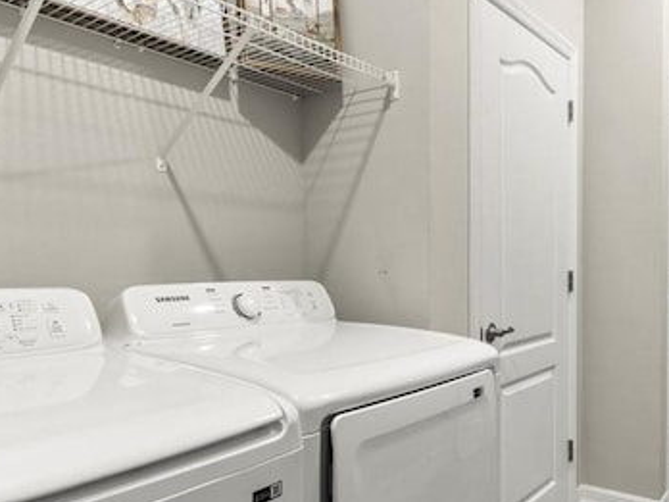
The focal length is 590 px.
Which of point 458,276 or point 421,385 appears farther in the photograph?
point 458,276

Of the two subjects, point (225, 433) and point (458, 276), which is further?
point (458, 276)

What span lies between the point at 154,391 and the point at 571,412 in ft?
6.38

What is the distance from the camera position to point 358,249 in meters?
1.83

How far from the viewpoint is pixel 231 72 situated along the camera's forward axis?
5.88 feet

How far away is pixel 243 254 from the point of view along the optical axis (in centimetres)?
185

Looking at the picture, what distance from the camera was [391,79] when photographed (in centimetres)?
173

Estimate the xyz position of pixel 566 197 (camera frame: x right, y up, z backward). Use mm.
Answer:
(963, 225, -2341)

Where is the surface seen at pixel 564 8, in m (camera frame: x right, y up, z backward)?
(0.95, 1.00, -2.34)

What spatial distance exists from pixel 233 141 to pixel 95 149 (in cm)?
40

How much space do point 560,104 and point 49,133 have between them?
1.79 m

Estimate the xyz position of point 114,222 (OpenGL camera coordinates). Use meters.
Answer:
(-0.53, 0.07, -1.59)

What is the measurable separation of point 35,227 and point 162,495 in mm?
952

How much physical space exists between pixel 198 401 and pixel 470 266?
114 centimetres

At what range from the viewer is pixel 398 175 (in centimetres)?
172

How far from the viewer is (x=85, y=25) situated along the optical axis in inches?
60.6

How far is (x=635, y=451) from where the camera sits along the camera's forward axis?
2.29m

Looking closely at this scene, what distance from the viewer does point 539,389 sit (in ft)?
6.91

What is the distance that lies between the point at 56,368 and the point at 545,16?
2.01 meters

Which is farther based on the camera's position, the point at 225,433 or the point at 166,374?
the point at 166,374

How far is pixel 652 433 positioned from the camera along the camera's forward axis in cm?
225

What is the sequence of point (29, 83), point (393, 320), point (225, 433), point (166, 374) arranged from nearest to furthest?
point (225, 433)
point (166, 374)
point (29, 83)
point (393, 320)

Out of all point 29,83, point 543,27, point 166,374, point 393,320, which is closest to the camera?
point 166,374
